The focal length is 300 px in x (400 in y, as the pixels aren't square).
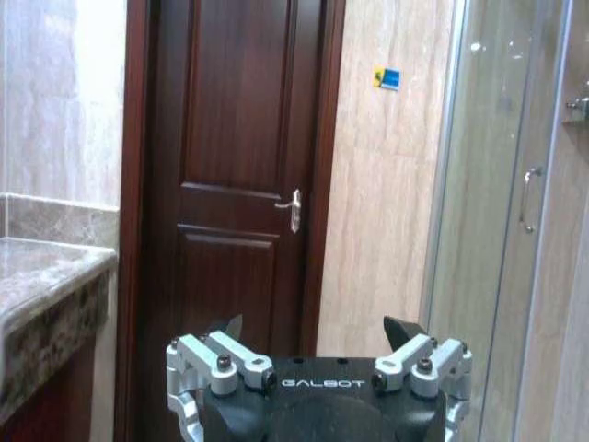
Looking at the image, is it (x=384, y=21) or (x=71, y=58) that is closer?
(x=71, y=58)

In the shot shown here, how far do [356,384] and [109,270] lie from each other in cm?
127.4

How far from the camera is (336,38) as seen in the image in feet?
4.131

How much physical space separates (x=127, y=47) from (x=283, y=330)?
1.088 m

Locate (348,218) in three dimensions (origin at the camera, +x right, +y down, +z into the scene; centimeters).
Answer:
(22.0, -1.8, 133.9)

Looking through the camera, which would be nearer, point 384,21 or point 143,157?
point 143,157

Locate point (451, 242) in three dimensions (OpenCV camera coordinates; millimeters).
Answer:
(685, 63, 1341)

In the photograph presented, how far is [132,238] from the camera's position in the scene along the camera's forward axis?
3.831 ft

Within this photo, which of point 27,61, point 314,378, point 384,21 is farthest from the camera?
point 384,21

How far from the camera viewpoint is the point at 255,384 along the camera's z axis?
132 millimetres

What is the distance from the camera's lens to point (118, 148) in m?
1.153

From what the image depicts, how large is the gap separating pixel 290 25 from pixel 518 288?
1.183 m

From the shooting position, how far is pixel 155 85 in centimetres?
122.7

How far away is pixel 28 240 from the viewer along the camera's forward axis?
1096 mm

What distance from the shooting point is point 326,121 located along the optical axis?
127.5 cm

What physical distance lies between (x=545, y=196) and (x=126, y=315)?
151.1 centimetres

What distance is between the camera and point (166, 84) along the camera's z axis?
4.103ft

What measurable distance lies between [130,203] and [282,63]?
77.4cm

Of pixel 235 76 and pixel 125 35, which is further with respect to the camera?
pixel 235 76

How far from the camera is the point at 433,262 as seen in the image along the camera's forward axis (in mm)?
1391

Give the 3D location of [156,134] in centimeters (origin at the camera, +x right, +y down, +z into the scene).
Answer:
(-60.1, -28.2, 125.6)

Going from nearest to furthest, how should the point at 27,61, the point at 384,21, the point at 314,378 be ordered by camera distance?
the point at 314,378 < the point at 27,61 < the point at 384,21

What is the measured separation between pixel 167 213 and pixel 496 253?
1.305m
